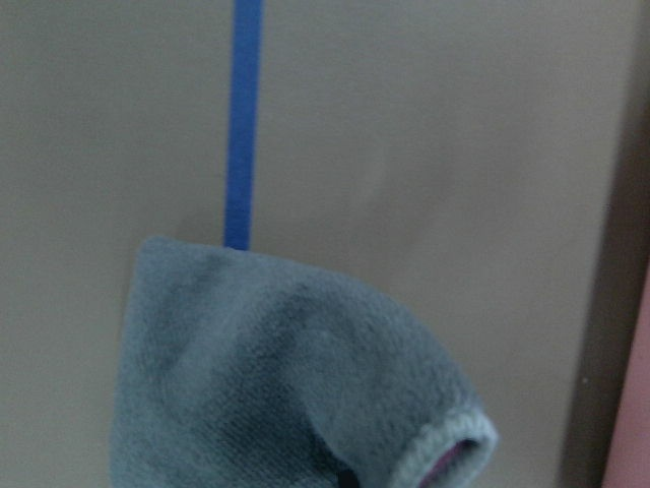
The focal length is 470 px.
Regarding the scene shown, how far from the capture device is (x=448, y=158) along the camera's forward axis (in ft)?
0.589

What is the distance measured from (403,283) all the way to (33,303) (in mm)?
146

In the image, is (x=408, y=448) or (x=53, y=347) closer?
(x=408, y=448)

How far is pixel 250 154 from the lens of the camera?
0.175 m

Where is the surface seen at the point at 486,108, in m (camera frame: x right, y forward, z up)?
(0.060, 0.176, 0.050)

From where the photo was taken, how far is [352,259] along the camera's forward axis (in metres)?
0.186

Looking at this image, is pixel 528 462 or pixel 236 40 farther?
pixel 528 462

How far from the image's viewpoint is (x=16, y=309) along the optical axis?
18.3 cm

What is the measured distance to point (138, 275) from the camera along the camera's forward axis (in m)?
0.181

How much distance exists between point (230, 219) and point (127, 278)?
0.046 m

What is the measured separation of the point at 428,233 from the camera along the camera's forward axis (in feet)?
0.609

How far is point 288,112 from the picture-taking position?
0.172 m

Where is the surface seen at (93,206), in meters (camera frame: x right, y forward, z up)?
(-0.087, 0.175, 0.013)

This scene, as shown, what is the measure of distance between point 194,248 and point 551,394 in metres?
0.164

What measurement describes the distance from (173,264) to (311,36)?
9.8 cm

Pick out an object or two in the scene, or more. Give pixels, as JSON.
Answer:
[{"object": "cloth", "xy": [283, 376]}]

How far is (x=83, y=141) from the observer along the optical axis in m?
0.170

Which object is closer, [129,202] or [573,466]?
[129,202]
